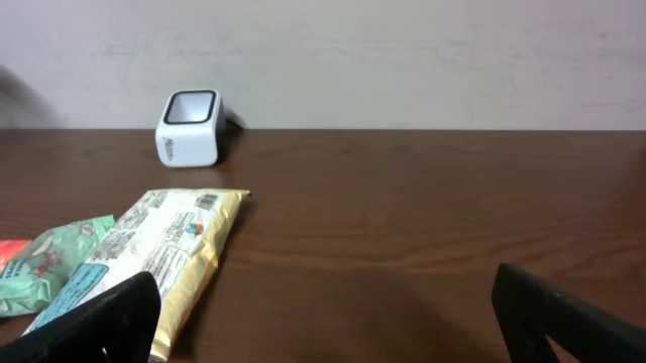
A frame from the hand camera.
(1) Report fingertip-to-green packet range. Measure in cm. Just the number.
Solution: 30.0
